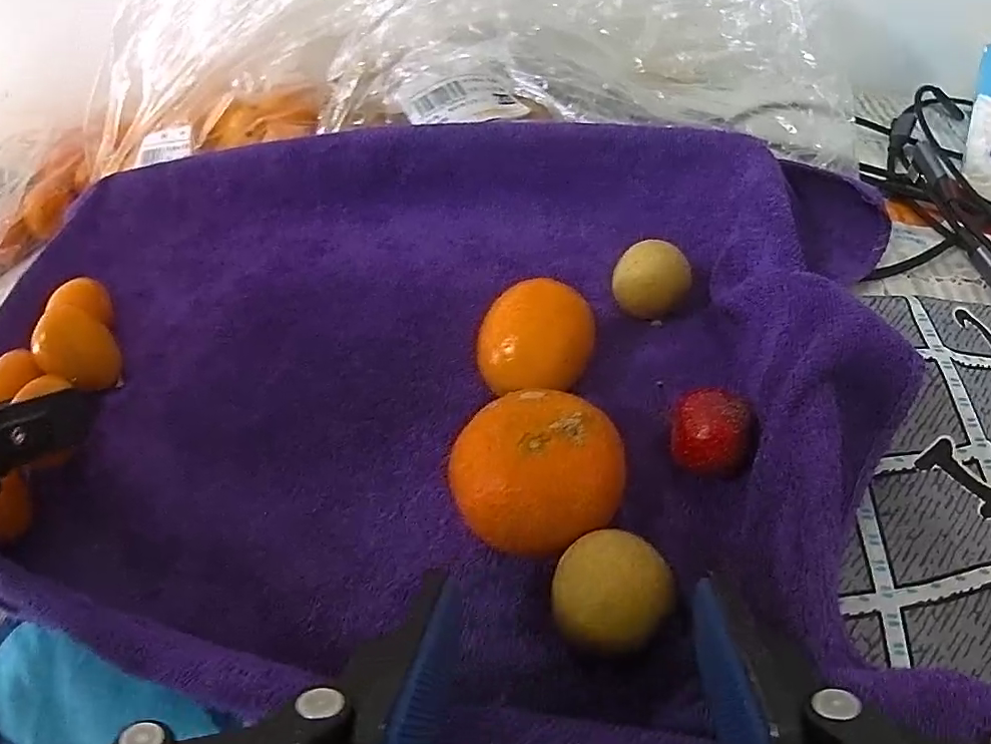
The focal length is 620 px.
**In standard image coordinates, where y grows downward, which of the yellow-brown round fruit seen at column 612, row 581 or the red fruit seen at column 712, row 422 has the larger y value?**
the yellow-brown round fruit

**Suppose a camera move to centre the purple towel seen at column 256, row 508 is too small. Which side of centre will the purple towel seen at column 256, row 508 still be on, left or right?**
left

